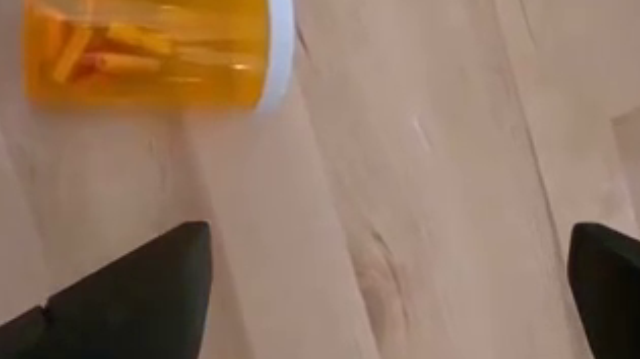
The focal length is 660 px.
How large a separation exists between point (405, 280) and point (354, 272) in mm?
21

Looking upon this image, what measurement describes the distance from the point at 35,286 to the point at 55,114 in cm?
4.9

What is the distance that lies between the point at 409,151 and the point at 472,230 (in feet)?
0.13

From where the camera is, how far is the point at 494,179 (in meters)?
0.25

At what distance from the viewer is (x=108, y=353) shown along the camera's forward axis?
0.229ft

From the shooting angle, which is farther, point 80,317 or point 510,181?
point 510,181

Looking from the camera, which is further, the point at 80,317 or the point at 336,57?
the point at 336,57

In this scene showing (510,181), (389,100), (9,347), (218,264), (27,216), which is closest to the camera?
(9,347)

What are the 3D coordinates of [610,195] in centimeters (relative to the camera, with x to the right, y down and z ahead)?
(12.5, 0.7, 28.0)

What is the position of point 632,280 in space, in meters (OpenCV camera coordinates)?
(0.042, 0.014, 0.088)

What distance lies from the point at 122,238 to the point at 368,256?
8.3cm

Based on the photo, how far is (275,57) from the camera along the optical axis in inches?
6.90

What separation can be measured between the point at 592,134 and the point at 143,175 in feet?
0.61

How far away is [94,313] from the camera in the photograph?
7.3cm

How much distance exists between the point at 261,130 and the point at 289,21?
50mm

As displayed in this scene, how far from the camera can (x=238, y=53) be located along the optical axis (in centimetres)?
17.6

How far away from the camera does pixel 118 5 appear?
0.17m

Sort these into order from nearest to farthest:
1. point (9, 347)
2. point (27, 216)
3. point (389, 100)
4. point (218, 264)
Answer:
point (9, 347)
point (27, 216)
point (218, 264)
point (389, 100)

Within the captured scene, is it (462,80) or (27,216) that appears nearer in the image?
(27,216)

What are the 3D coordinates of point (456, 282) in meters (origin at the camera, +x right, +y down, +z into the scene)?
(0.051, 0.038, 0.246)

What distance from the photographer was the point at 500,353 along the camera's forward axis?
0.831 ft

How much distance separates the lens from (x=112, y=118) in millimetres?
195

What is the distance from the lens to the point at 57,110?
18.9 centimetres
